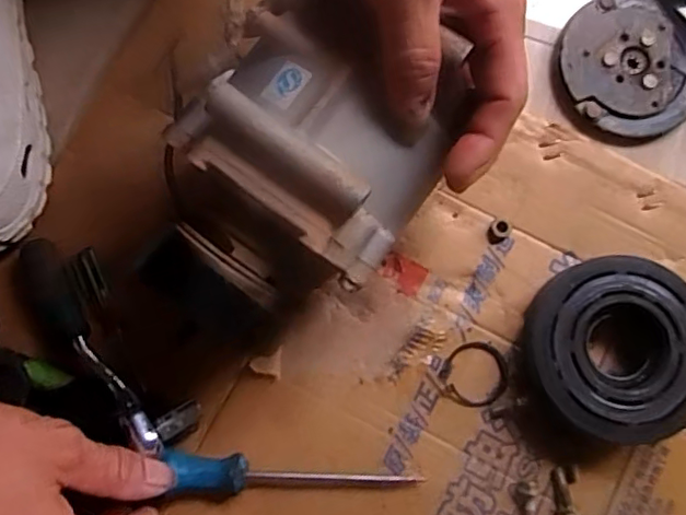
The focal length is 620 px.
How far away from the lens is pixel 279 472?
1.231ft

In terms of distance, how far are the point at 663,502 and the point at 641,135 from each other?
0.228m

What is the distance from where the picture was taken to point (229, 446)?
0.379 m

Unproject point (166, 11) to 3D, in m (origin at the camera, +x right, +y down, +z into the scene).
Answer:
(-0.118, -0.165, 0.411)

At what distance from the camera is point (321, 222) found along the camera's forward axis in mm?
271

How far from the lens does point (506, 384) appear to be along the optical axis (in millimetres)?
379

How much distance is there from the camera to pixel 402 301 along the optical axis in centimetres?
39.1

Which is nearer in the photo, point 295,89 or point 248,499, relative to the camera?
point 295,89

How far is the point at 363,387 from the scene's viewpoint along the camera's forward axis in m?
0.383

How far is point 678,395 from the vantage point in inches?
13.51

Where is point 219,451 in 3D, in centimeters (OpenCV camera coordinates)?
(-7.2, 11.2, 37.9)

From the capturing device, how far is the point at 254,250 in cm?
29.5

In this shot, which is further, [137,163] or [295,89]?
[137,163]

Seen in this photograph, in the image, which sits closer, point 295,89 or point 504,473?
point 295,89

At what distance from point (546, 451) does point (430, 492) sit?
0.073 metres

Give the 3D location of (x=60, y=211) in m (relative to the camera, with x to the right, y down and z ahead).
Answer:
(-0.177, -0.030, 0.400)

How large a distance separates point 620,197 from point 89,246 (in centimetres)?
33.6

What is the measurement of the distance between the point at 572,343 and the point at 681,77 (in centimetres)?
20.3

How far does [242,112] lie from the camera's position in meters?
0.266

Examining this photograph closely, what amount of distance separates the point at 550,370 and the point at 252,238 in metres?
0.184

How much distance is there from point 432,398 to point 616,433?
0.341 feet
